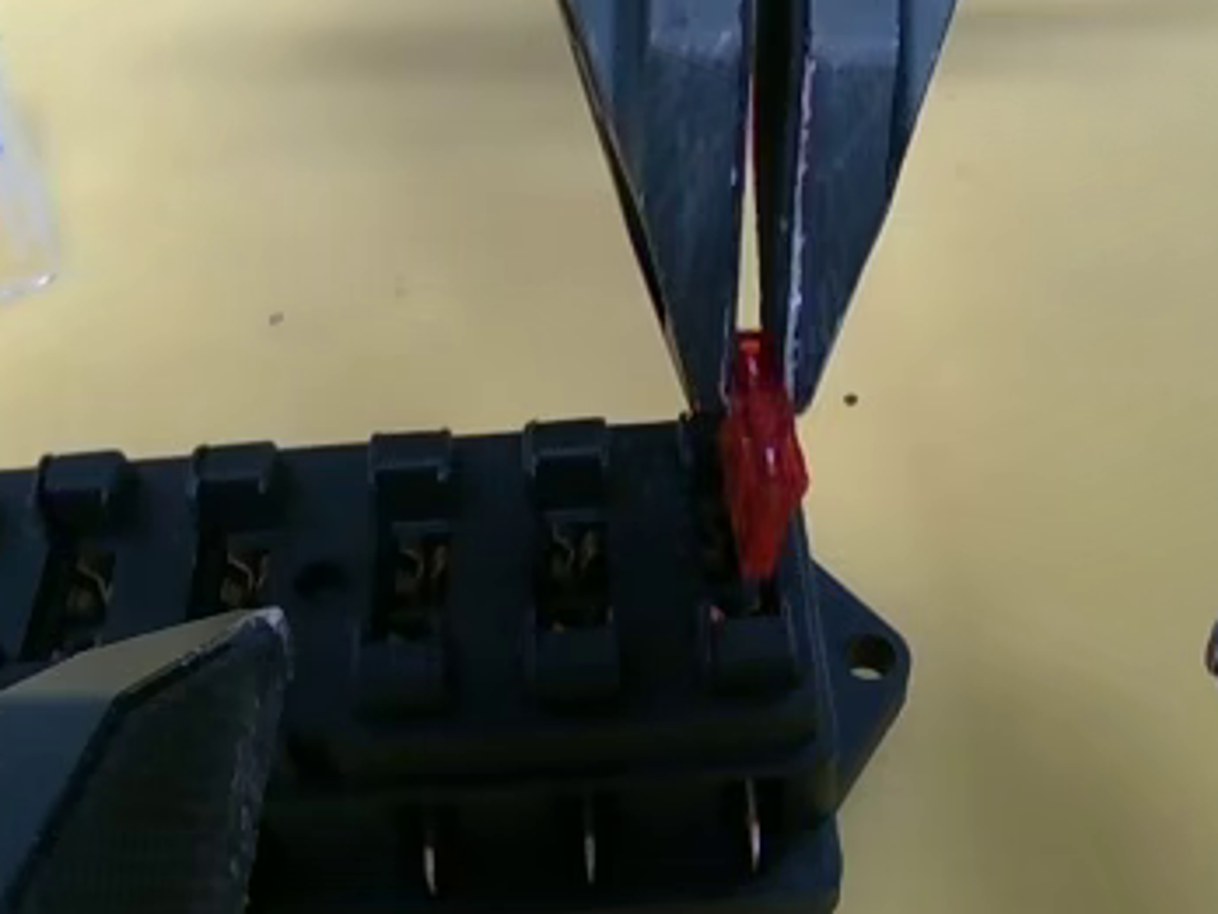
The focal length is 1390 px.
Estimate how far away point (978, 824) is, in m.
0.133
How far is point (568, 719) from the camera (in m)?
0.113
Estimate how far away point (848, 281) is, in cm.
11.0
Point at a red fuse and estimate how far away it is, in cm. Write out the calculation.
Position in the image: (764, 464)
Edge pixels: (764, 334), (764, 579)
Size in pixels = 579 − 334 = 245 px
True size ≈ 2.0 cm
Depth = focal length × true size ÷ size in pixels = 1390 × 2.0 ÷ 245 = 11.3 cm
